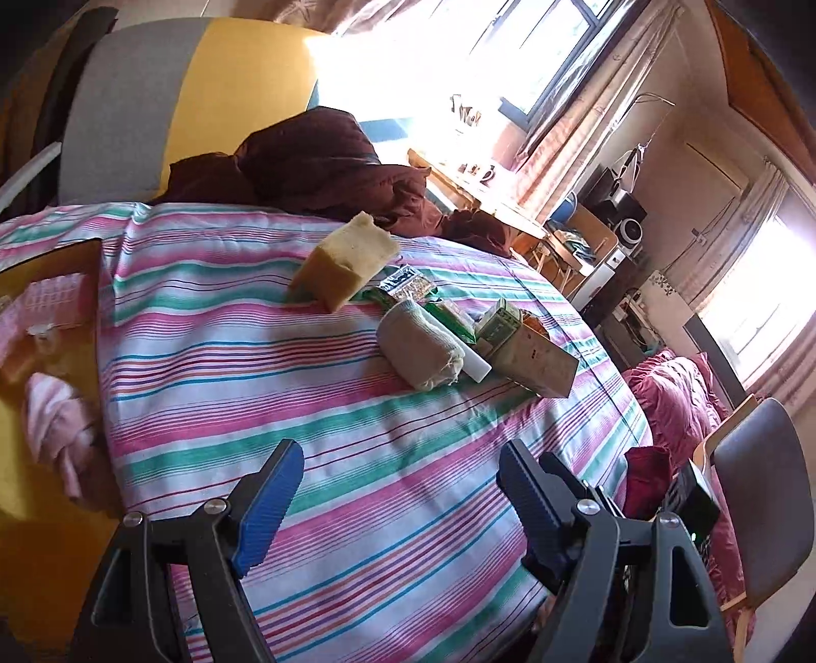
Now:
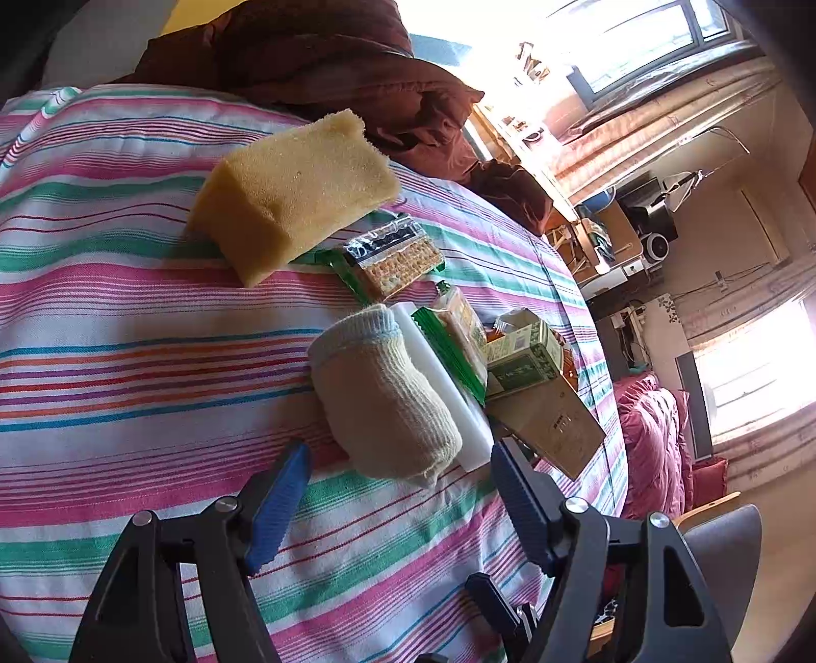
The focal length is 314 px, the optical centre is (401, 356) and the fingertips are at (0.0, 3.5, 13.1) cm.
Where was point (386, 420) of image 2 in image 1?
[421, 342]
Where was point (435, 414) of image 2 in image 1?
[444, 337]
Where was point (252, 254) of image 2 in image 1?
[338, 290]
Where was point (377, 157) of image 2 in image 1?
[384, 233]
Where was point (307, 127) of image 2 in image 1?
[347, 224]
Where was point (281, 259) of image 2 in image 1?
[355, 289]
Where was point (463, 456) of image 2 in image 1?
[469, 368]
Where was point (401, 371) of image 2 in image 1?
[423, 321]
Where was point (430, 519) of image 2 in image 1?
[467, 422]
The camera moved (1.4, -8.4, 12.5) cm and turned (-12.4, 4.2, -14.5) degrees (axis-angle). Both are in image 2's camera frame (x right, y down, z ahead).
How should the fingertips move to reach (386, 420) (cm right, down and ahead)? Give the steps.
Match in image 1: (421, 342)
Lens distortion: small
With the camera's turn undone = (421, 342) rotated by (12.4, -4.2, 14.5) degrees = (410, 276)
Disparity in y = 276 − 420 = -144 px
Pixels from centre = 276 − 356 = -80 px
Depth = (focal length × move down − pixels from centre × move ahead) ÷ disparity = (314 × (-8.4) − (-80) × 12.5) ÷ (-144) = (-2637.6 − (-1000)) ÷ (-144) = -1637.6 ÷ (-144) = 11.4 cm
Right of the camera = (x − centre x) × depth ÷ focal length = (386 − 401) × 11.4 ÷ 314 = -0.5 cm
Down from the camera = (y − centre y) × depth ÷ focal length = (420 − 356) × 11.4 ÷ 314 = 2.3 cm
From the fingertips = (right, down, depth) − fingertips = (-0.5, 2.3, 11.4) − (0.0, 3.5, 13.1) = (-0.5, -1.2, -1.7) cm
Between the fingers? maybe
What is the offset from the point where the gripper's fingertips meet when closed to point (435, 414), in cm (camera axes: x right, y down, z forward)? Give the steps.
Match in image 1: (444, 337)
Lens distortion: small
With the camera's turn undone = (444, 337) rotated by (12.4, -4.2, 14.5) degrees = (434, 277)
Disparity in y = 277 − 414 = -137 px
Pixels from centre = 277 − 356 = -79 px
Depth = (focal length × move down − pixels from centre × move ahead) ÷ disparity = (314 × (-8.4) − (-79) × 12.5) ÷ (-137) = (-2637.6 − (-987.5)) ÷ (-137) = -1650.1 ÷ (-137) = 12.0 cm
Right of the camera = (x − centre x) × depth ÷ focal length = (435 − 401) × 12.0 ÷ 314 = 1.3 cm
Down from the camera = (y − centre y) × depth ÷ focal length = (414 − 356) × 12.0 ÷ 314 = 2.2 cm
From the fingertips = (right, down, depth) − fingertips = (1.3, 2.2, 12.0) − (0.0, 3.5, 13.1) = (1.3, -1.3, -1.1) cm
Between the fingers? maybe
